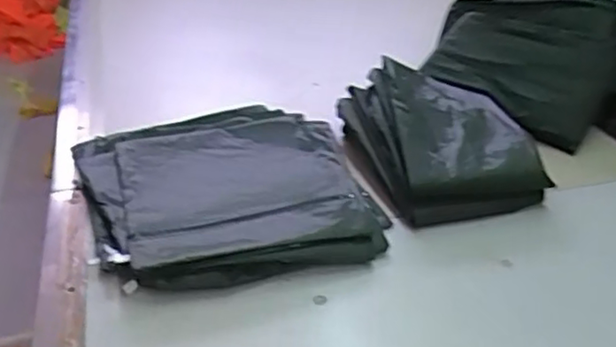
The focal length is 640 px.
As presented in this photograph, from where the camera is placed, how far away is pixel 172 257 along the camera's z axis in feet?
2.20

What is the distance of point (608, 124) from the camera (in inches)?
39.95

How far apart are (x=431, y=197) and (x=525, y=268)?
0.14 meters

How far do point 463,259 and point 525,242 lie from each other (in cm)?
8.2

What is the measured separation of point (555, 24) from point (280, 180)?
63.6cm

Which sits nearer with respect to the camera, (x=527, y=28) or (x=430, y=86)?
(x=430, y=86)

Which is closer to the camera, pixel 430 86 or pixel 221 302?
pixel 221 302

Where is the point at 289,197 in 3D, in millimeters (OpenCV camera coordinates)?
(-22, 30, 782)

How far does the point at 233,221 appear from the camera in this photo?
29.51 inches

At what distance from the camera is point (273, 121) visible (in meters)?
0.98

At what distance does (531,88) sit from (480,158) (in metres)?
0.33

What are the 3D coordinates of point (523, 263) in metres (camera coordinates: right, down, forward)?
(0.240, 0.100, 0.714)

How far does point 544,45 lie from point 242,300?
736 millimetres

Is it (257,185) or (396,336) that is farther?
(257,185)

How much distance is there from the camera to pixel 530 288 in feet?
2.24

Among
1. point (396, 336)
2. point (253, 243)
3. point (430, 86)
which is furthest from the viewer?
point (430, 86)

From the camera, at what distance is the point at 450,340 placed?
2.042 ft

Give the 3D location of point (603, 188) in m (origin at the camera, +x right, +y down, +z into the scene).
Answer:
(0.396, 0.020, 0.860)

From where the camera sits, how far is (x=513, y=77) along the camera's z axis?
109.3 cm

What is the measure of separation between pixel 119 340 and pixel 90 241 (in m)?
0.15

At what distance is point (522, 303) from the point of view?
665 millimetres

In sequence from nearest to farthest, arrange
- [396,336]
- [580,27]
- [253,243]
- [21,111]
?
1. [396,336]
2. [253,243]
3. [580,27]
4. [21,111]

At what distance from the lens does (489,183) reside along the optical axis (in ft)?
2.65
